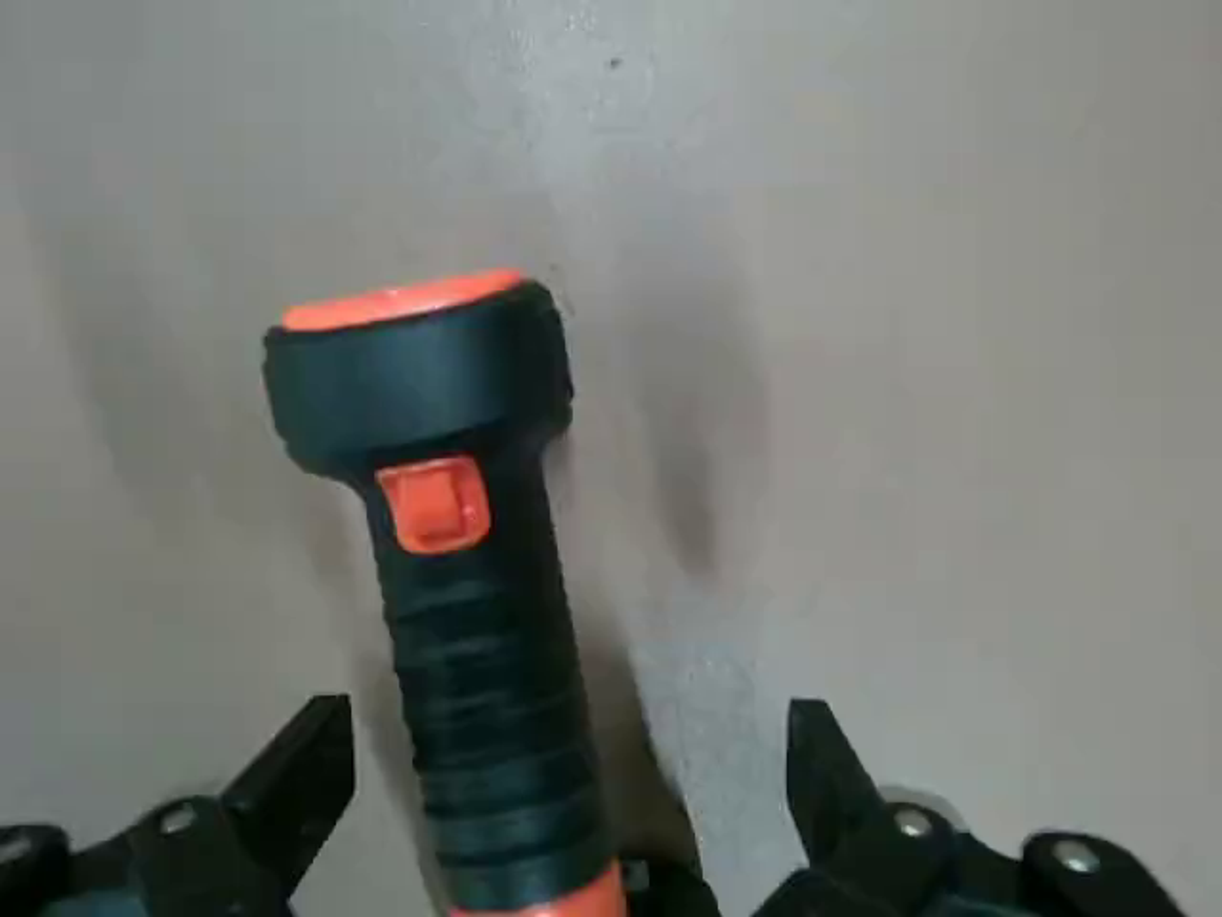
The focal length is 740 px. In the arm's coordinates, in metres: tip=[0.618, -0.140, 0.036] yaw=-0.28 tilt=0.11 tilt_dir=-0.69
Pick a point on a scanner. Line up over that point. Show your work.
Scanner: pixel (457, 572)
Spot straight below the gripper: (575, 709)
Error right in the image ≈ -0.019 m
Error up in the image ≈ 0.041 m
Image right, in the arm's axes = (cos(yaw), sin(yaw)) = (cos(-0.28), sin(-0.28)) = (0.961, -0.276)
Image up, in the arm's axes = (-sin(yaw), cos(yaw)) = (0.276, 0.961)
Move = error right × image right + error up × image up = -0.019 × (0.961, -0.276) + 0.041 × (0.276, 0.961) = (-0.007, 0.045) m
Target = tip + move = (0.618, -0.140) + (-0.007, 0.045) = (0.611, -0.095) m
Length of the move = √((-0.007)² + 0.045²) = 0.046 m
Lined up before the move (within 0.02 m)? 0.046 ≥ 0.02, so no
